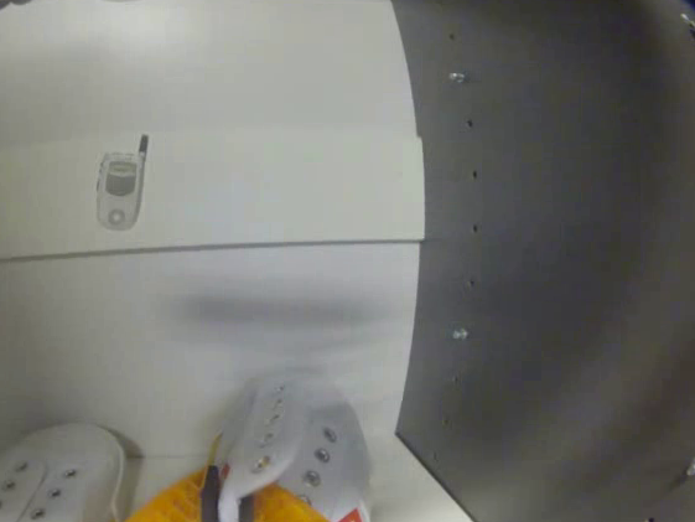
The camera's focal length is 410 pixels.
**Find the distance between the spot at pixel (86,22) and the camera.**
Depth: 165mm.

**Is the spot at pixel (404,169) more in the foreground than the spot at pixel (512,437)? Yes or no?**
No.

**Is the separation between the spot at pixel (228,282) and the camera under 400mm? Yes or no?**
Yes.

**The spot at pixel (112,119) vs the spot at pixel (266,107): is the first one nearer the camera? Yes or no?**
Yes.

